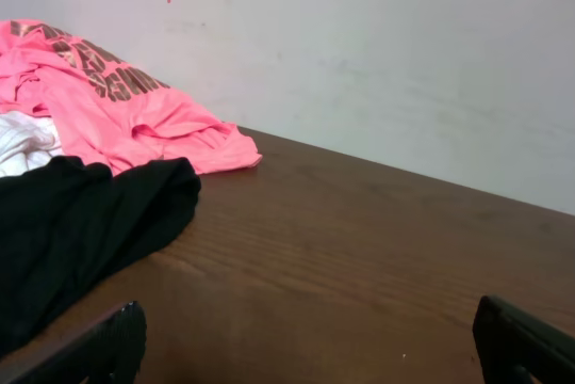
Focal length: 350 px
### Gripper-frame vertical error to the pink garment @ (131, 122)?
The gripper should go 39 mm down.

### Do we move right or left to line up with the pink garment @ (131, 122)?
For the pink garment @ (131, 122), it's left.

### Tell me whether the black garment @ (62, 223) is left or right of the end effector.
Left.

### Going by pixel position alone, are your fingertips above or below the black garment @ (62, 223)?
In the picture, the fingertips are below the black garment @ (62, 223).

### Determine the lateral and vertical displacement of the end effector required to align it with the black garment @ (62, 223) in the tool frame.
You'd move 179 mm left and 61 mm down.

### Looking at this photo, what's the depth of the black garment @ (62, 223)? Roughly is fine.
Its depth is about 255 mm.

